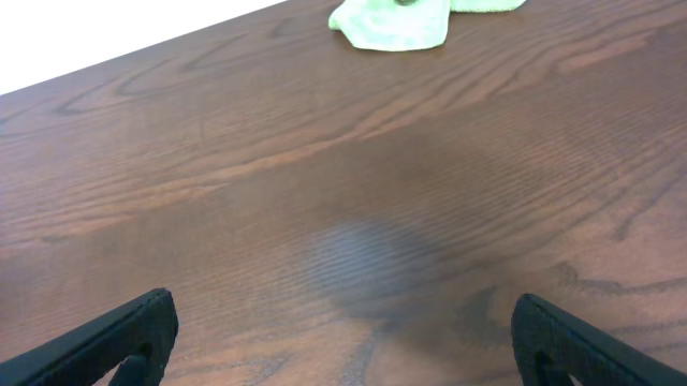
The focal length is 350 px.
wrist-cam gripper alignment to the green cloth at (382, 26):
Right by 5.1 cm; up by 8.0 cm
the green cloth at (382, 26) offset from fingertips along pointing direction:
41.9 cm
